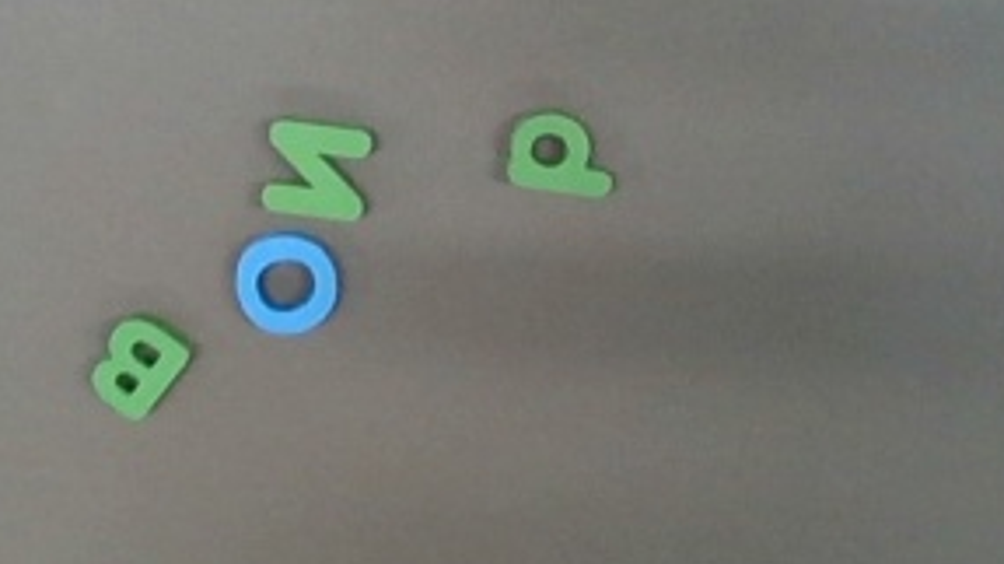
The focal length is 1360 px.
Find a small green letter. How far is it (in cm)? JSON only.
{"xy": [152, 359], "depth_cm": 44.6}
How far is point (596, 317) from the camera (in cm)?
44.3
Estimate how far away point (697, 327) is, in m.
0.44
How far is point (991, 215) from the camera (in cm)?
43.4
